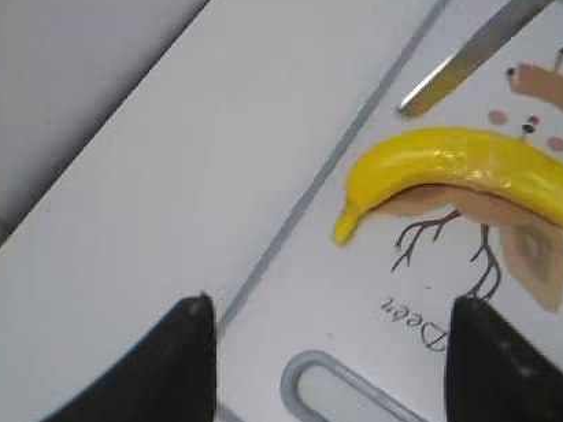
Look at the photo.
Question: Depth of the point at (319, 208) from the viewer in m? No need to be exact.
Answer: It's 0.46 m away.

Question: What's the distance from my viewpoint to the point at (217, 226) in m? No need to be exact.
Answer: The point at (217, 226) sits about 0.49 m away.

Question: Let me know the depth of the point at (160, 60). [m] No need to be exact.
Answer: 0.56 m, roughly.

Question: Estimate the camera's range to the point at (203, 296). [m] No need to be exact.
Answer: 0.47 m from the camera.

